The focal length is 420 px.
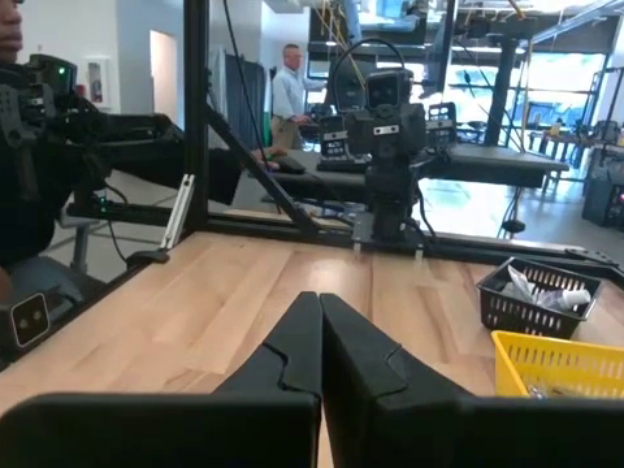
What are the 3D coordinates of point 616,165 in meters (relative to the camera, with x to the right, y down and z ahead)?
(2.757, -0.619, 3.992)

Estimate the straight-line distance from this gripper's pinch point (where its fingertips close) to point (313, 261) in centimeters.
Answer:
58.9

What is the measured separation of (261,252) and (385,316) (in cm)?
26.5

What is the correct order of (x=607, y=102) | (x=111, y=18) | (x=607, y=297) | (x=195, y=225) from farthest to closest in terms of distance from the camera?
(x=607, y=102) → (x=111, y=18) → (x=195, y=225) → (x=607, y=297)

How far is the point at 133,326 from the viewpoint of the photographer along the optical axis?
456mm

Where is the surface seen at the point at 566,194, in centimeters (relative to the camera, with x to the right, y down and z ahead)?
(272.1, -42.5, 469.8)

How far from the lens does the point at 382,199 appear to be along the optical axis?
0.761 m

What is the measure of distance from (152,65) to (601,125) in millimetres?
4011

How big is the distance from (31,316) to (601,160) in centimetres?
475.4

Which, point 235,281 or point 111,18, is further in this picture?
point 111,18

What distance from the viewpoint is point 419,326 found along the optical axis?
1.695 ft

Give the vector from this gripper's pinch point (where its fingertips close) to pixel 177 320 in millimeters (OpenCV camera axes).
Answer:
(-160, 81, 370)

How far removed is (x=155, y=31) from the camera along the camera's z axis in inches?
138.42

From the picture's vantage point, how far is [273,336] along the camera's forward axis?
0.255 feet

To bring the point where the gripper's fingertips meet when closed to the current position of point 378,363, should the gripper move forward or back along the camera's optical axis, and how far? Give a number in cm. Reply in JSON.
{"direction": "back", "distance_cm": 4.1}

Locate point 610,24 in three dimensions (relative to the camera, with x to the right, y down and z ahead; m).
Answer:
(2.513, -1.775, 3.724)

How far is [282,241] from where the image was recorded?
78.0 cm

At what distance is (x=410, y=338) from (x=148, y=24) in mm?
3822

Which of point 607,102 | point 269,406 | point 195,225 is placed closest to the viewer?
point 269,406

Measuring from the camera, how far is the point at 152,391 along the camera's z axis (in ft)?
1.178

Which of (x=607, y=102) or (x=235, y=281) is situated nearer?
(x=235, y=281)

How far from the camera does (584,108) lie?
12.783 feet

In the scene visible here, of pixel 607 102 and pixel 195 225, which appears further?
pixel 607 102

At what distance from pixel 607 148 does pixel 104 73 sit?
4.396m

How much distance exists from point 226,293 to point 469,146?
3.465 feet

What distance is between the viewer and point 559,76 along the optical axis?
151.36 inches

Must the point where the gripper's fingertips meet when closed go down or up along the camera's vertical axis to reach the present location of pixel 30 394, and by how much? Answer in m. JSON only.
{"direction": "down", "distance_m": 0.117}
